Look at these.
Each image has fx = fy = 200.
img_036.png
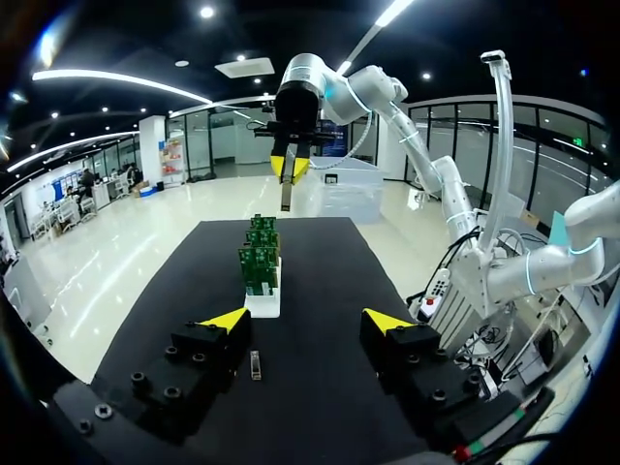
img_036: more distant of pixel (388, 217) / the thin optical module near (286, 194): pixel (388, 217)
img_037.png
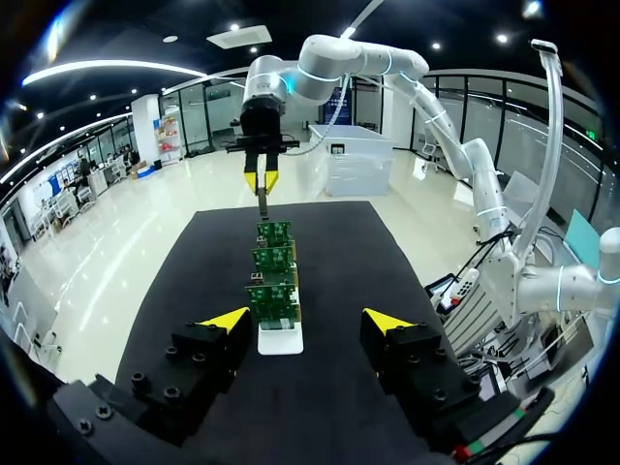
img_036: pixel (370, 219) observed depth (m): 2.8
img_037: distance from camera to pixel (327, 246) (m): 0.6
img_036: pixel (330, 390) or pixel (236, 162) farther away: pixel (236, 162)
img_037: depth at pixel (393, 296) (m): 0.4
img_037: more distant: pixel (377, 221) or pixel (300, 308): pixel (377, 221)
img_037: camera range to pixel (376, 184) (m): 2.5
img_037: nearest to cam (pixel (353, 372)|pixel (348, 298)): pixel (353, 372)
